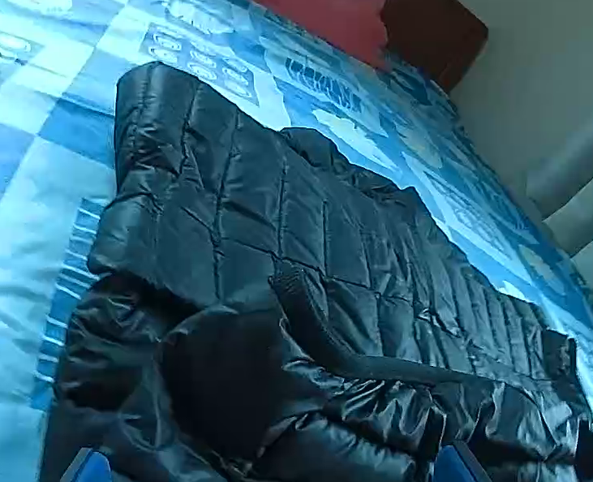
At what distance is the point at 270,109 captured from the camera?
1.946ft

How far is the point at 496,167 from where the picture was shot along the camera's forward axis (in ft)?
4.844

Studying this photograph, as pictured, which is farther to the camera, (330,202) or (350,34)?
(350,34)

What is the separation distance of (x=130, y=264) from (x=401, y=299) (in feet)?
0.632

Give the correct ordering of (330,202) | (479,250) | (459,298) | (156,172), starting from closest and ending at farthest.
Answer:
(156,172) → (330,202) → (459,298) → (479,250)

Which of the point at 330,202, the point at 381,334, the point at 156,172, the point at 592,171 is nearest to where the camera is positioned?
the point at 156,172

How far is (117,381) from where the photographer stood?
173 mm

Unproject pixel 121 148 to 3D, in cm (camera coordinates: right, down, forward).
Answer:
(-10.2, -5.7, 27.8)

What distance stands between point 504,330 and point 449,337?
13.8 cm

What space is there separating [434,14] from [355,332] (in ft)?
5.766

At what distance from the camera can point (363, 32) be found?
1380 mm

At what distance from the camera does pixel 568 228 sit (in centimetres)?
102.2

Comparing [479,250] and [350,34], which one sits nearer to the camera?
[479,250]

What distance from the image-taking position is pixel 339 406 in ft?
0.640

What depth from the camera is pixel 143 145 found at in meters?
0.269

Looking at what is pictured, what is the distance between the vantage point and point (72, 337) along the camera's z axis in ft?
0.580

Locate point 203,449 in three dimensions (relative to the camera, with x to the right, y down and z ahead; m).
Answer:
(-0.035, 0.078, 0.174)

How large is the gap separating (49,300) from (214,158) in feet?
0.450

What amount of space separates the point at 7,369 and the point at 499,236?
829 millimetres

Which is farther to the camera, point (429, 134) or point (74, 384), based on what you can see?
point (429, 134)

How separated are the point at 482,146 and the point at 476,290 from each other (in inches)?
49.37

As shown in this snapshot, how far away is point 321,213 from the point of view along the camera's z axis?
339mm

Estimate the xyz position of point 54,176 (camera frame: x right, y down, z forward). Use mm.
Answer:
(-141, -42, 269)
